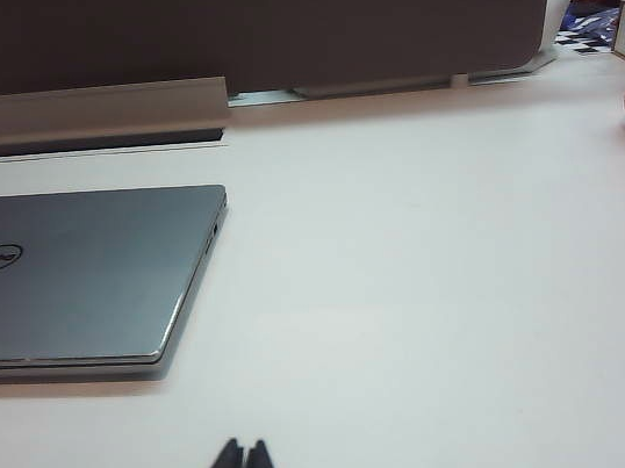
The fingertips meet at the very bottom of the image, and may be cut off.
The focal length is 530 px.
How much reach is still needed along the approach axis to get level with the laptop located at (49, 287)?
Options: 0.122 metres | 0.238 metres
0.238 metres
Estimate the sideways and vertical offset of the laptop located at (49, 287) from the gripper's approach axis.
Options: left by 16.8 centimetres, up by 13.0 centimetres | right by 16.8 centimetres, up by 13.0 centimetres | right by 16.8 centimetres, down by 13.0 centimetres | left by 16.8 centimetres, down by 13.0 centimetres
left by 16.8 centimetres, down by 13.0 centimetres
